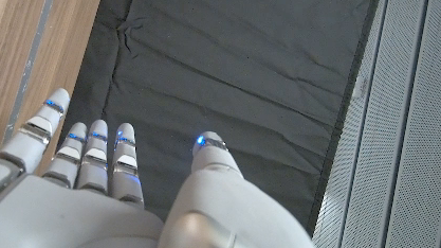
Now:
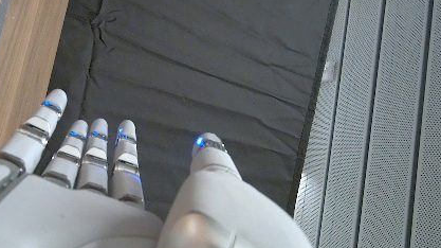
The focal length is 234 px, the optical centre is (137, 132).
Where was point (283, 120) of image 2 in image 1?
[308, 137]
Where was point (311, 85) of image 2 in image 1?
[339, 102]
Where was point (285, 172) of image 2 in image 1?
[306, 191]
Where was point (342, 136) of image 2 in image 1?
[368, 156]
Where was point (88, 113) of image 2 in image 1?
[108, 118]
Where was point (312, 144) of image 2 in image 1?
[335, 162]
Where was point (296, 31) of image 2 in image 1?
[327, 46]
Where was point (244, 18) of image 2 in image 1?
[272, 30]
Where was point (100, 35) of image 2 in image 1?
[126, 41]
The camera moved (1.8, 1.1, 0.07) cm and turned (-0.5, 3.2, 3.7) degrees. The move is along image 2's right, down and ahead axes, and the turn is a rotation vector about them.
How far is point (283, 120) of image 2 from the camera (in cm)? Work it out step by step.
In image 1: (308, 137)
Lens distortion: small
With the camera's turn undone = (308, 137) rotated by (0.5, -3.2, -3.7) degrees = (289, 125)
Parallax in x = 289 − 283 = 6 px, too small to triangulate
Depth ≈ 80.1 cm
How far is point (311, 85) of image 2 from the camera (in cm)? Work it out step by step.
In image 1: (339, 102)
Lens distortion: small
With the camera's turn undone = (339, 102) rotated by (0.5, -3.2, -3.7) degrees = (315, 89)
Parallax in x = 315 − 311 = 4 px, too small to triangulate
Depth ≈ 82.3 cm
